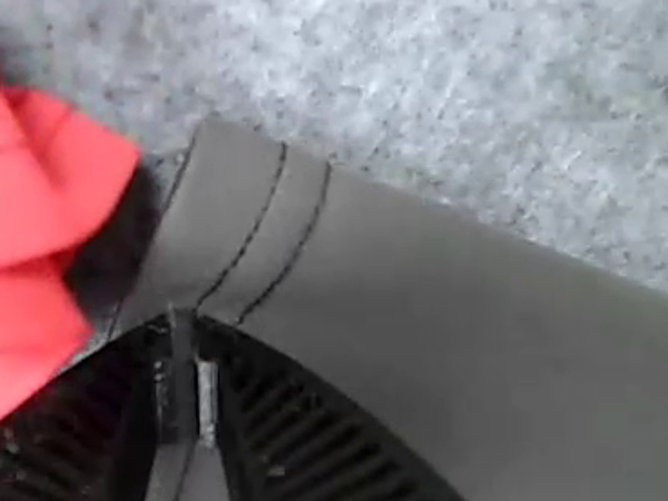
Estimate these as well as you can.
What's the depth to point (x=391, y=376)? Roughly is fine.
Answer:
5 in
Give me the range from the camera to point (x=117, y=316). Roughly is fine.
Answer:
5 in
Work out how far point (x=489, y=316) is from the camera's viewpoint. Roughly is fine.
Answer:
5 in
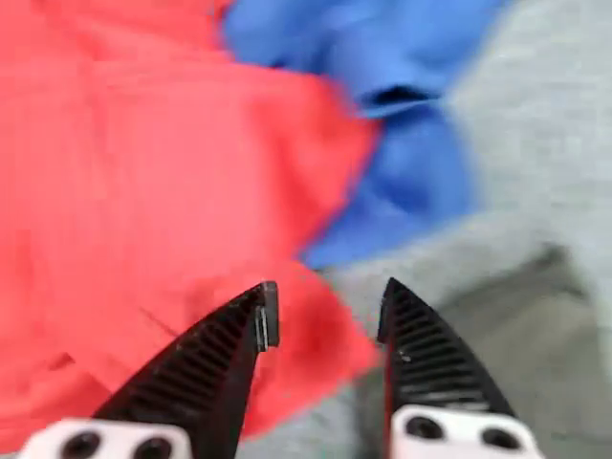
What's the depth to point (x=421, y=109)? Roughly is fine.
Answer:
6 in
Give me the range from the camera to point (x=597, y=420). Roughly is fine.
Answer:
8 in
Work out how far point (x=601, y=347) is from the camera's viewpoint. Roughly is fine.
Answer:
8 in
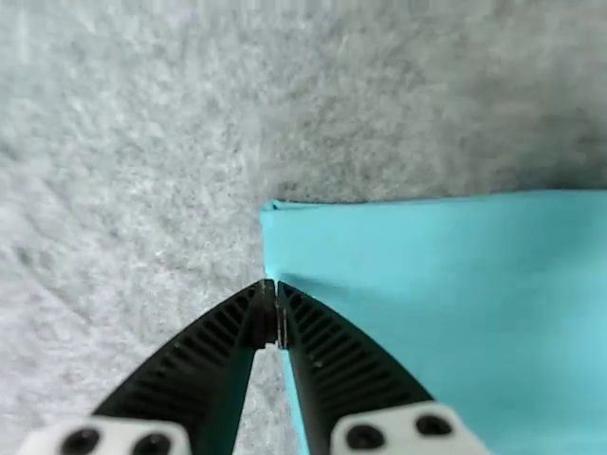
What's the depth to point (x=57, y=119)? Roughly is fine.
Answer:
5 in
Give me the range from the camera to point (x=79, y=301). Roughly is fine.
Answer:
6 in
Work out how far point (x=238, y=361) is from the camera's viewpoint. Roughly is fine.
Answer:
4 in
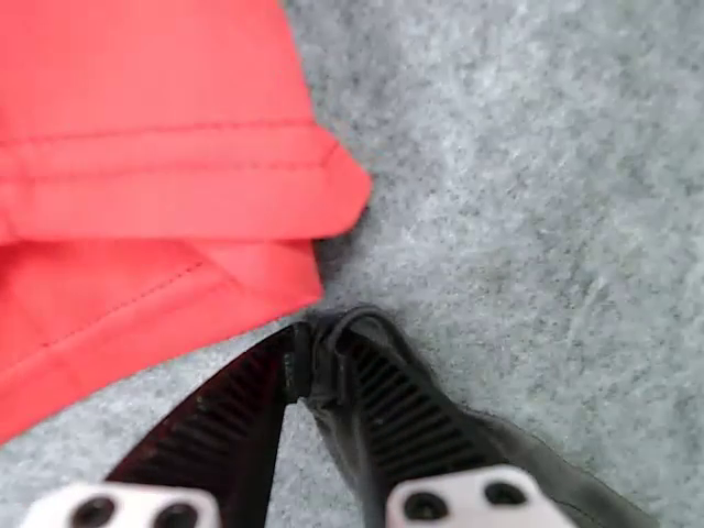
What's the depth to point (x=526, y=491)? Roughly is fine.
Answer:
3 in
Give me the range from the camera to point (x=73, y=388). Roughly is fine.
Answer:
5 in
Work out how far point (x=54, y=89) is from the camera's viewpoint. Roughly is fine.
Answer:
3 in
